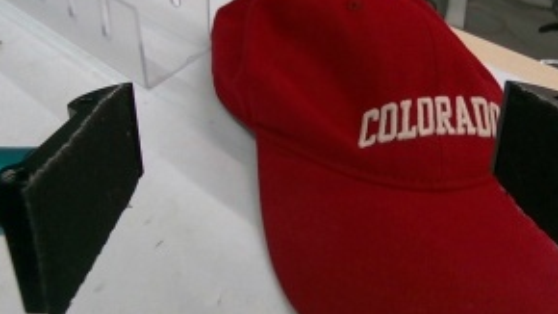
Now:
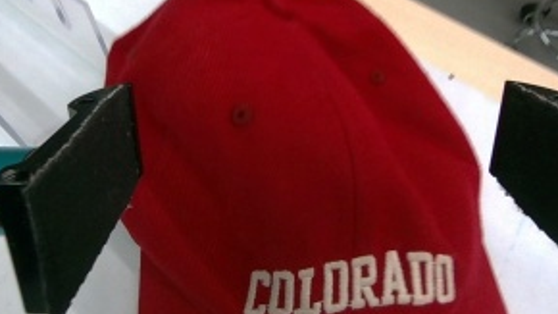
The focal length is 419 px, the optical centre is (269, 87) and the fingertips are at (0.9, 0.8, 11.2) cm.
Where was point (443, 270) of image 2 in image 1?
[494, 114]
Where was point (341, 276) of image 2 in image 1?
[428, 109]
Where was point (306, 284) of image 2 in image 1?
[406, 112]
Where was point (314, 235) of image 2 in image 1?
[410, 78]
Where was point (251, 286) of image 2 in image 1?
[363, 124]
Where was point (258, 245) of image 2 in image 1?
[369, 90]
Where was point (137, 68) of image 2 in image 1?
out of view
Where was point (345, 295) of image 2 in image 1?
[432, 123]
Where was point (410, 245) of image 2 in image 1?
[472, 92]
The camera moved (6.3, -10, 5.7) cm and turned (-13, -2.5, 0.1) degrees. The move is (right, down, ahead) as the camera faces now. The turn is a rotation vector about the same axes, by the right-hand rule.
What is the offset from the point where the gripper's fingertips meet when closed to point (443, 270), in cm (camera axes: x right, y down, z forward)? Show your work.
In image 1: (494, 114)
Lens distortion: small
Corrected for the turn = (494, 114) rotated by (13, 2.5, -0.1) degrees = (521, 17)
Shift in y = 17 - 270 = -253 px
Pixels from centre = 17 - 87 = -70 px
Depth = (focal length · move down - pixels from centre · move ahead) / shift = (419 · (-10) - (-70) · 5.7) / (-253) = (-4190 - (-399)) / (-253) = -3791 / (-253) = 15.0 cm
Right of the camera = (x - centre x) · depth / focal length = (443 - 269) · 15.0 / 419 = 6.2 cm
Down from the camera = (y - centre y) · depth / focal length = (270 - 87) · 15.0 / 419 = 6.6 cm
Offset = (right, down, depth) - fingertips = (6.2, 6.6, 15.0) - (0.9, 0.8, 11.2) = (5.3, 5.8, 3.8) cm
If I closed now, would that point be between the fingertips? no
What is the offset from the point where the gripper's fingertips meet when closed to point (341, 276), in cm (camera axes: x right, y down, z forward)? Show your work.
In image 1: (428, 109)
Lens distortion: small
Corrected for the turn = (428, 109) rotated by (13, 2.5, -0.1) degrees = (452, 12)
Shift in y = 12 - 276 = -264 px
Pixels from centre = 12 - 87 = -75 px
Depth = (focal length · move down - pixels from centre · move ahead) / shift = (419 · (-10) - (-75) · 5.7) / (-264) = (-4190 - (-427.5)) / (-264) = -3762.5 / (-264) = 14.3 cm
Right of the camera = (x - centre x) · depth / focal length = (341 - 269) · 14.3 / 419 = 2.5 cm
Down from the camera = (y - centre y) · depth / focal length = (276 - 87) · 14.3 / 419 = 6.5 cm
Offset = (right, down, depth) - fingertips = (2.5, 6.5, 14.3) - (0.9, 0.8, 11.2) = (1.6, 5.7, 3.1) cm
If I closed now, would that point be between the fingertips? no
